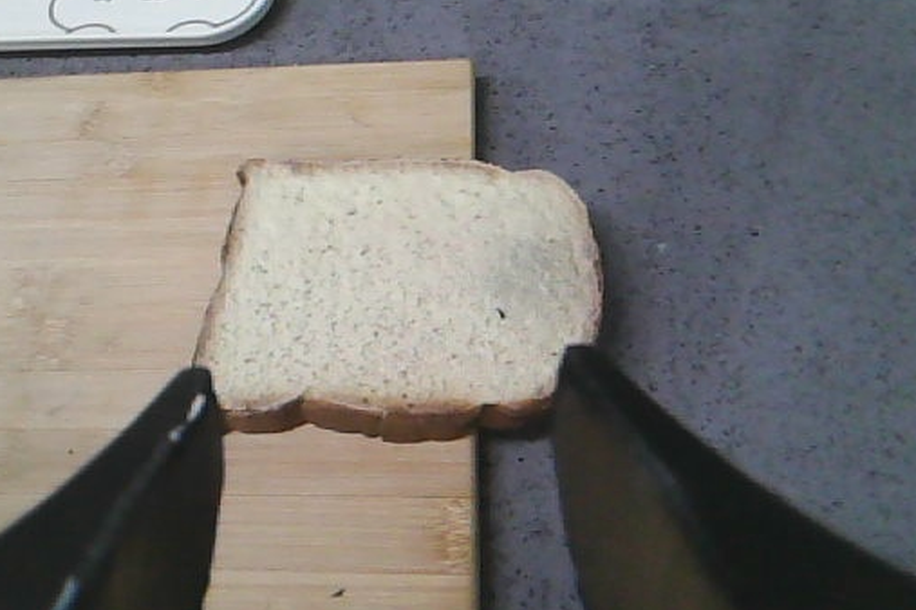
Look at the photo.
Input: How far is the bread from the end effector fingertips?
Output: 195 mm
